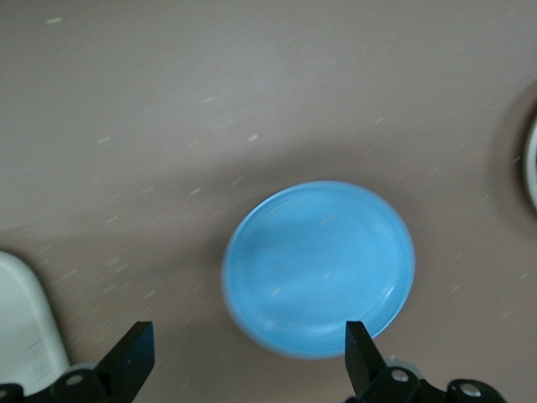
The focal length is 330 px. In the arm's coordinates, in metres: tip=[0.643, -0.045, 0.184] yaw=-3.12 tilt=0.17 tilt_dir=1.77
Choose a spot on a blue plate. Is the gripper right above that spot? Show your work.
Blue plate: at (320, 258)
Where the gripper would land: (255, 222)
Gap right in the picture: about 0.069 m
Gap up in the picture: about -0.046 m
Picture right, in the arm's axes = (cos(yaw), sin(yaw)) = (cos(-3.12), sin(-3.12)) = (-1.000, -0.022)
Picture up, in the arm's axes = (-sin(yaw), cos(yaw)) = (0.022, -1.000)
Move = gap right * picture right + gap up * picture up = 0.069 * (-1.000, -0.022) + (-0.046) * (0.022, -1.000) = (-0.070, 0.044) m
New position = tip + move = (0.643, -0.045) + (-0.070, 0.044) = (0.573, -0.001) m
Length of the move = sqrt((-0.070)^2 + 0.044^2) = 0.083 m
Lined up (within 0.02 m)? 0.083 >= 0.02, so no
